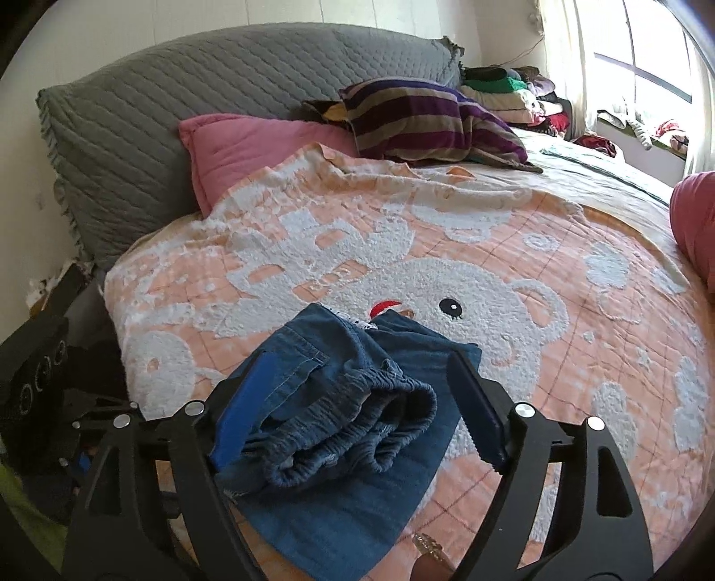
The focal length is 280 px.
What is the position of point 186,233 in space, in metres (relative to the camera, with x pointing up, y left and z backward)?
(0.120, 0.391, -0.537)

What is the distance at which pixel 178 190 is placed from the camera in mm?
622

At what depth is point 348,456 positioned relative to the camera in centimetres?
15.0

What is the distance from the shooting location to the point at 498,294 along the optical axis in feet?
1.041

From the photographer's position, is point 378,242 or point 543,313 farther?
point 378,242

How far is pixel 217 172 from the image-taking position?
0.584m

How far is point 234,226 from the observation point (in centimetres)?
54.3

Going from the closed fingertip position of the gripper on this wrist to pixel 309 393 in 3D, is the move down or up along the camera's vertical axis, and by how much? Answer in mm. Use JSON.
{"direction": "down", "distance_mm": 46}

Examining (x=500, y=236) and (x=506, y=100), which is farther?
(x=506, y=100)

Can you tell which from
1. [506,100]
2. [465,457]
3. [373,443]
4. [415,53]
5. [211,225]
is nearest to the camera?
[373,443]

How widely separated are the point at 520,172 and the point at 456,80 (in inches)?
47.96

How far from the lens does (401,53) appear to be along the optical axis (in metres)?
1.004

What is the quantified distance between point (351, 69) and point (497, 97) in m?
1.070

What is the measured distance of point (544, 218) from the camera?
0.436m

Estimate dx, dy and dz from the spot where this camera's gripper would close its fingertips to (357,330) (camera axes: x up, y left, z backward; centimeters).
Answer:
(-0.4, 0.1, -11.6)

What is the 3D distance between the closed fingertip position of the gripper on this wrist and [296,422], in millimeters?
75

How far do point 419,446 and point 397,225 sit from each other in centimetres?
37.6

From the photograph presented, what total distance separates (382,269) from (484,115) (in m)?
0.667

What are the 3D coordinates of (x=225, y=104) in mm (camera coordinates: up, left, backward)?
(550, 399, -635)

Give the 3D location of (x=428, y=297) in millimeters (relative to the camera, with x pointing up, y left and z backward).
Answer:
(-15, -87, -330)

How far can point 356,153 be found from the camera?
681mm

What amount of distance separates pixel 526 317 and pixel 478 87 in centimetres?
183.0

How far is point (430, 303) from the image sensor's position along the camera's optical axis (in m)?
0.322

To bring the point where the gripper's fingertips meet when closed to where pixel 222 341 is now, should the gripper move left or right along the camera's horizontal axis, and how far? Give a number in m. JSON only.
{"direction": "left", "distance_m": 0.165}

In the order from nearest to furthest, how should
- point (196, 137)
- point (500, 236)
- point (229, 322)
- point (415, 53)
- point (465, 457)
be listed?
point (465, 457) → point (229, 322) → point (500, 236) → point (196, 137) → point (415, 53)

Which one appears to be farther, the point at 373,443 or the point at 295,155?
the point at 295,155

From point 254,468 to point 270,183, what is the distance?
0.585 metres
